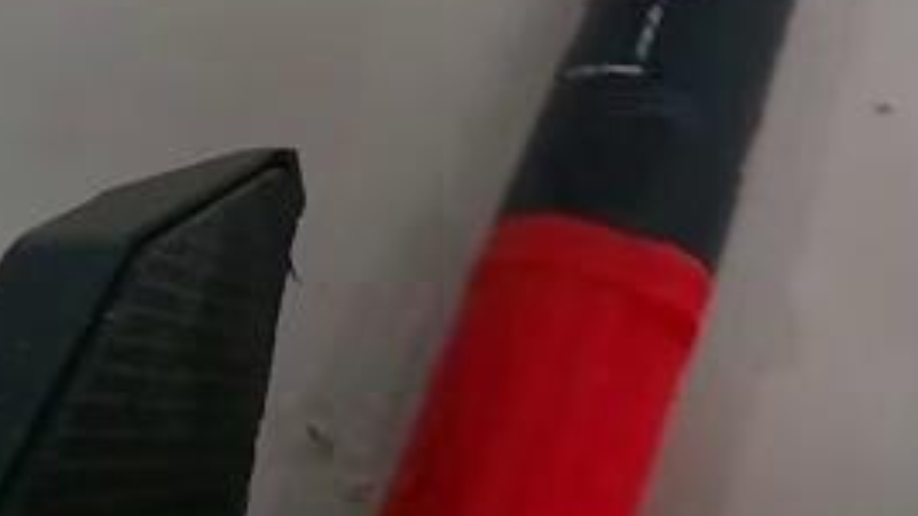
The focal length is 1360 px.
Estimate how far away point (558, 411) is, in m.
0.094
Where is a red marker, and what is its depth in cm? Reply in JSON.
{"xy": [514, 497], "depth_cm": 9.1}
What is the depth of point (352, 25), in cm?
13.1
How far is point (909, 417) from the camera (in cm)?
10.9
